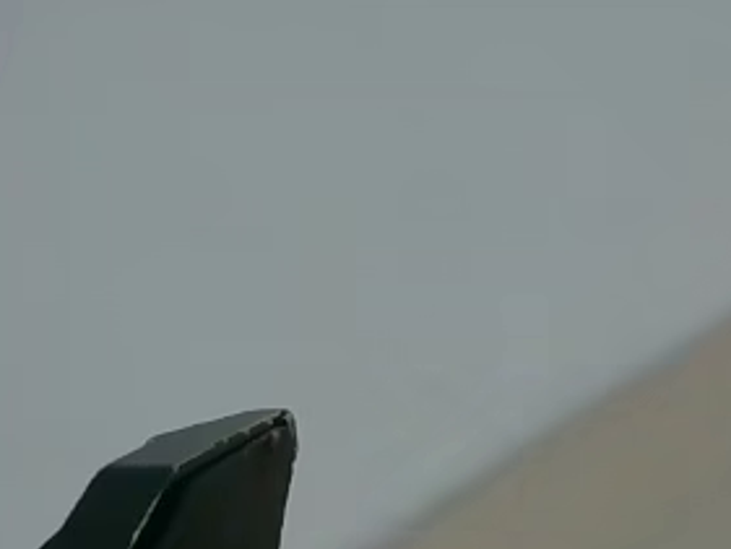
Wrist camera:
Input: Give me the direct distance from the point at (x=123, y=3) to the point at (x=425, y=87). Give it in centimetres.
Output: approximately 16.1 cm
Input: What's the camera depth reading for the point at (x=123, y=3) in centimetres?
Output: approximately 54.6 cm
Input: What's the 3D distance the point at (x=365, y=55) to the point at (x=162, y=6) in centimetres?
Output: approximately 10.6 cm
